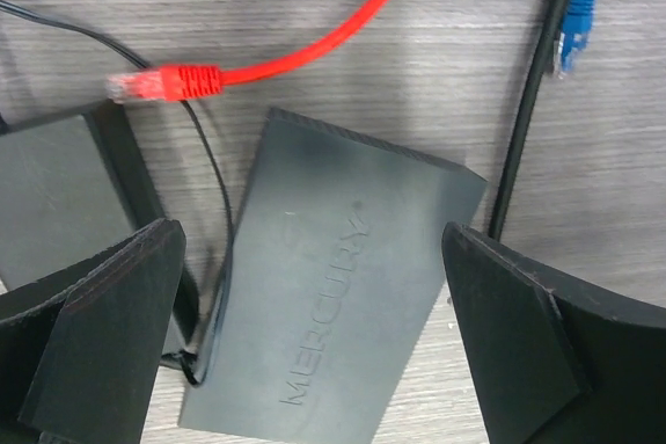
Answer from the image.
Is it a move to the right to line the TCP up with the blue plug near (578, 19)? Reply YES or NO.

YES

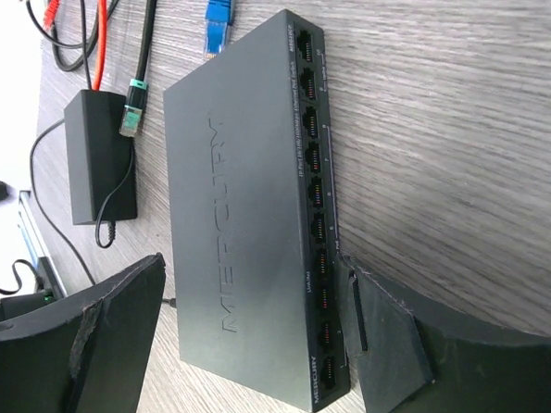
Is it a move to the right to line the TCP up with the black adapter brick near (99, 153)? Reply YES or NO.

NO

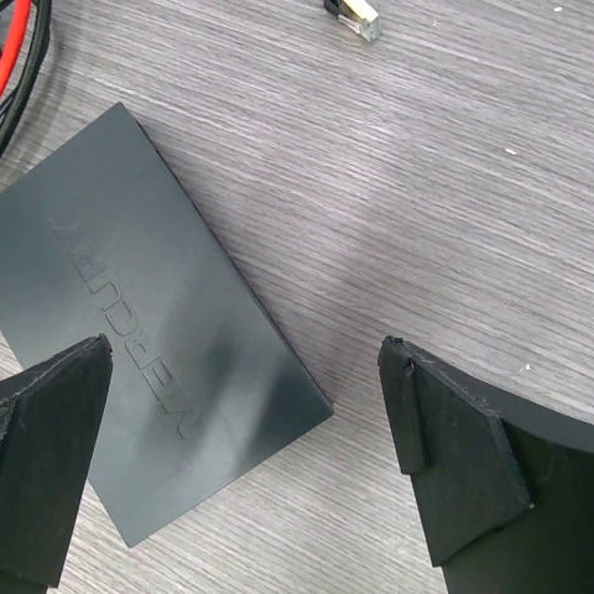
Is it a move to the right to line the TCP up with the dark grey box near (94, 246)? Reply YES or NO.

NO

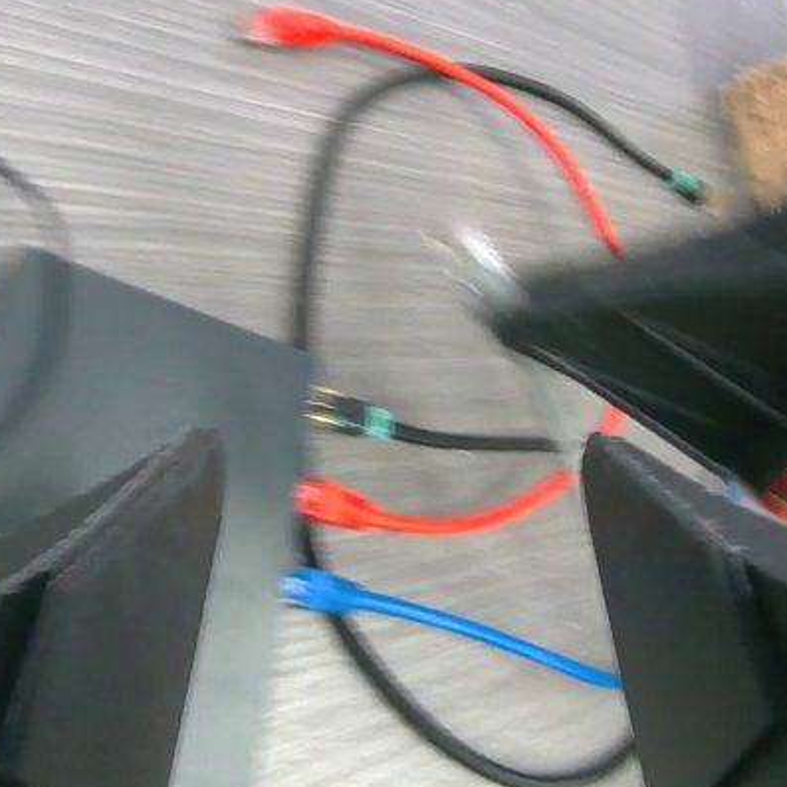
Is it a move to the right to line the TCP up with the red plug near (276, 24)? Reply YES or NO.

NO

